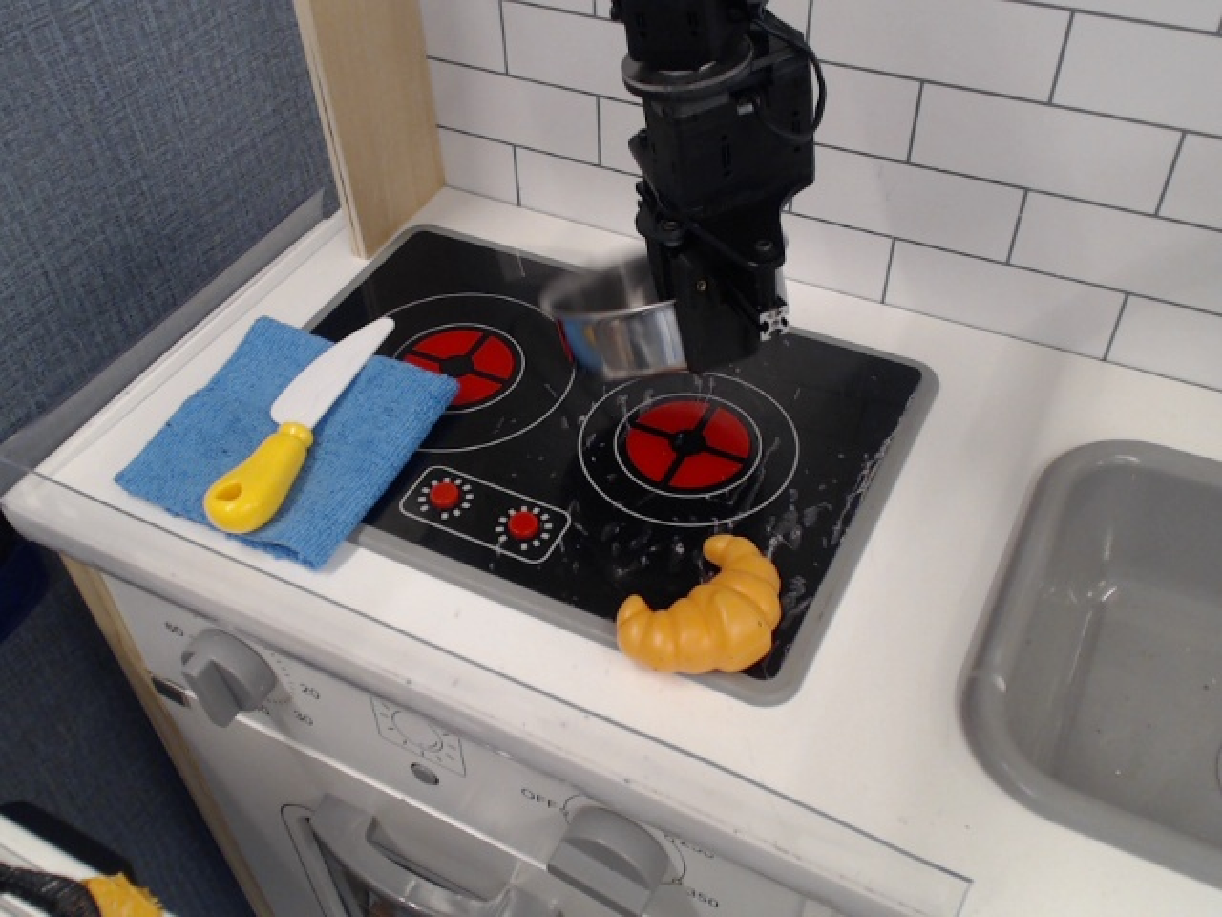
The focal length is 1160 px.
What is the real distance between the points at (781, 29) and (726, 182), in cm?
4.9
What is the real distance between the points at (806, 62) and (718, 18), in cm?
3.4
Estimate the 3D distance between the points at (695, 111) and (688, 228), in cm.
5.5
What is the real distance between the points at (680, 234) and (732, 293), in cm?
4.0
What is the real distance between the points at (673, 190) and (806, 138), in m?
0.045
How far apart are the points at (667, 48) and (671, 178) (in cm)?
4.2
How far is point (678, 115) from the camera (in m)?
0.346
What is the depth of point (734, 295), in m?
0.369
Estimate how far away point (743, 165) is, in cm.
36.4
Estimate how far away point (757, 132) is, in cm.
35.9
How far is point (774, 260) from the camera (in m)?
0.343
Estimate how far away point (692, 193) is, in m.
0.364
